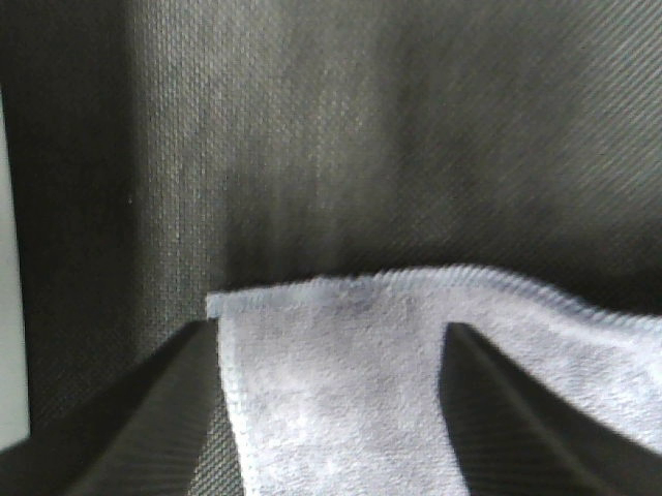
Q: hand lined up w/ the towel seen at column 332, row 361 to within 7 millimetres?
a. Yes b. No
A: b.
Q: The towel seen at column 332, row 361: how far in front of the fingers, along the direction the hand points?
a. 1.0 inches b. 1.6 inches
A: a.
